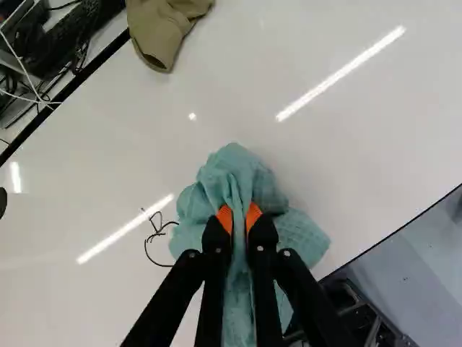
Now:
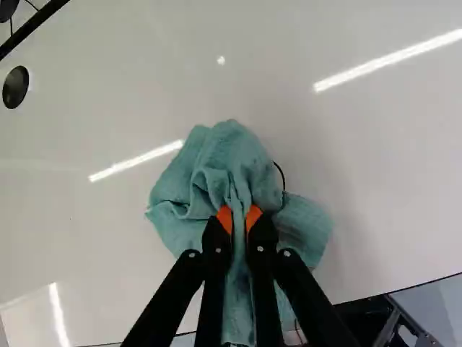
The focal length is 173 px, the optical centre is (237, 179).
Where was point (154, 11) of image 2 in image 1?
[88, 136]
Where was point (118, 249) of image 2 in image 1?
[79, 324]
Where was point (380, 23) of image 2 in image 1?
[225, 117]
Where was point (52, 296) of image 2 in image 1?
out of view
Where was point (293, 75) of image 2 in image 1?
[180, 162]
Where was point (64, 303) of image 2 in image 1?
out of view
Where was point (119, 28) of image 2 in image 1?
[66, 152]
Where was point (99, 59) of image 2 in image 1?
[55, 176]
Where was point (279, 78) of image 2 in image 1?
[171, 166]
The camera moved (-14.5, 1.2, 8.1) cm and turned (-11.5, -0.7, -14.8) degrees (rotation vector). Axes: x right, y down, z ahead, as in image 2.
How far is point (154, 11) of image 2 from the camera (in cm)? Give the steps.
Same point in image 1: (88, 136)
Lens distortion: too large to triangulate
Depth ≈ 25.0 cm
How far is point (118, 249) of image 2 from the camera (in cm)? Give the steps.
Same point in image 1: (79, 324)
Lens distortion: too large to triangulate
Depth ≈ 24.0 cm
